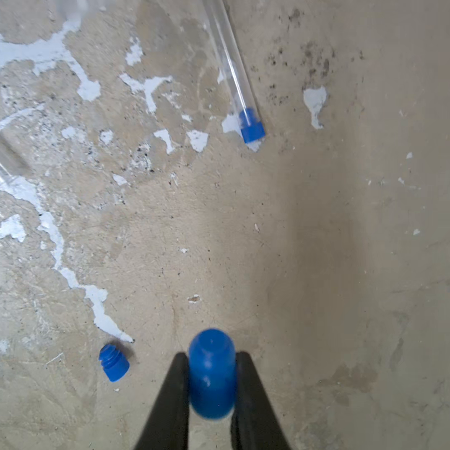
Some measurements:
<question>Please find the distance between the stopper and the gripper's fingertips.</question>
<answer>The distance separating the stopper from the fingertips is 17 millimeters.</answer>
